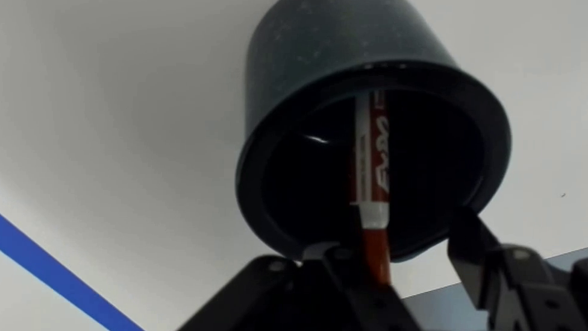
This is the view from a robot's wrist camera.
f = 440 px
- Would the marker seen at x=372, y=168 be farther from the viewpoint than the spot at x=321, y=100? Write 1 for yes and 0 for no.
- 1
- What's the camera's distance to the spot at x=215, y=1?
- 201 millimeters.
- Distance of the spot at x=86, y=32 from the lens?
- 207 millimeters.
- Seen from the camera, which is farther off, the spot at x=62, y=150 or the spot at x=355, y=11?
- The spot at x=62, y=150.
- From where this photo was taken, how far away is the spot at x=534, y=230?
- 335 millimeters.
- How far from the camera would you say the spot at x=157, y=296 is?
- 345 millimeters.
